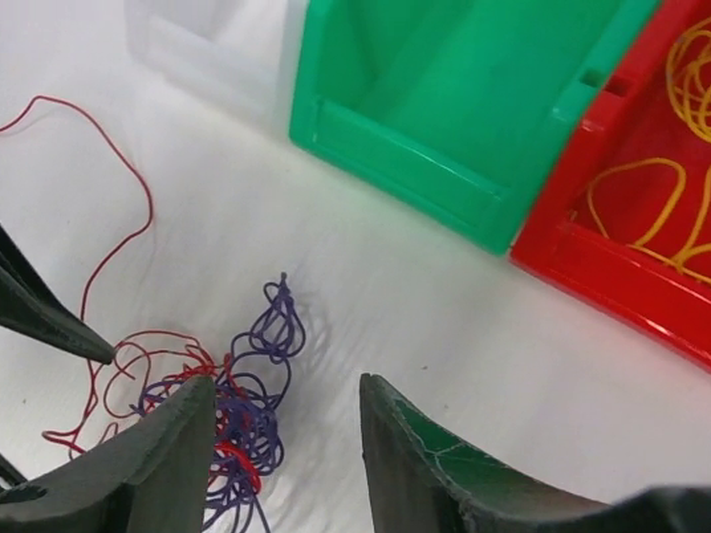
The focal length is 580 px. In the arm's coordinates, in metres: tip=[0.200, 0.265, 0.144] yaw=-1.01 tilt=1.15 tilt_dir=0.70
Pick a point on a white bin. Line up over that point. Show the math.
White bin: pixel (228, 29)
Where the gripper would land: (372, 419)
Gap right in the image ≈ -0.078 m
Gap up in the image ≈ 0.235 m
Image right, in the arm's axes = (cos(yaw), sin(yaw)) = (cos(-1.01), sin(-1.01)) = (0.532, -0.847)
Image up, in the arm's axes = (-sin(yaw), cos(yaw)) = (0.847, 0.532)
Move = gap right * image right + gap up * image up = -0.078 * (0.532, -0.847) + 0.235 * (0.847, 0.532) = (0.158, 0.191) m
Target = tip + move = (0.200, 0.265) + (0.158, 0.191) = (0.358, 0.456) m
Distance to move = sqrt(0.158^2 + 0.191^2) = 0.248 m
Lined up already (within 0.02 m)? 0.248 >= 0.02, so no
